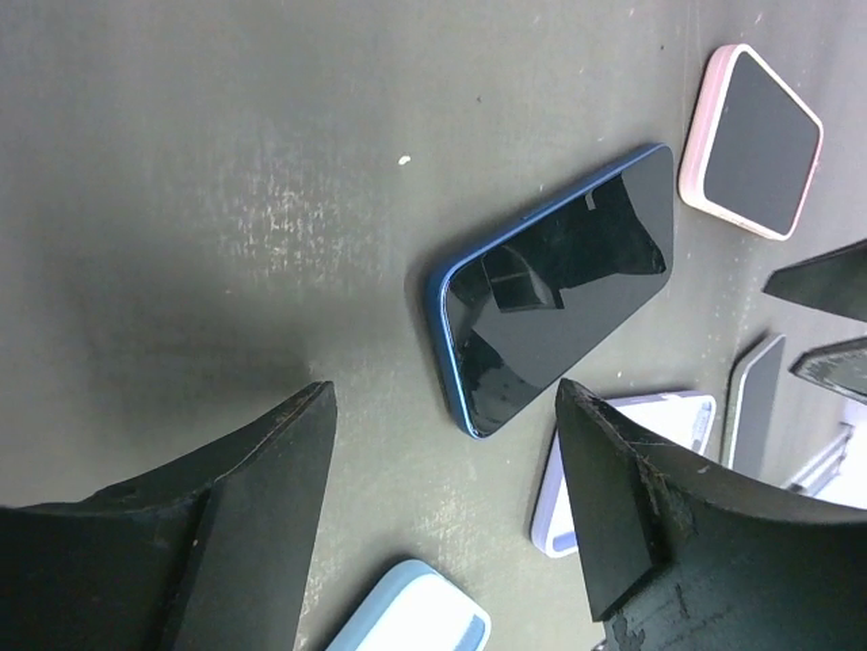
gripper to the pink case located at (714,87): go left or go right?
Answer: Right.
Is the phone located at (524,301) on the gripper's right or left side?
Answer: Right.
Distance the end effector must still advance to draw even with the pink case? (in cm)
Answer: Approx. 16.1cm.
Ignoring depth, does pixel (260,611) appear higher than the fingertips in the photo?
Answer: No.
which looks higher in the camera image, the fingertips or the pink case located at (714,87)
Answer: The pink case located at (714,87).
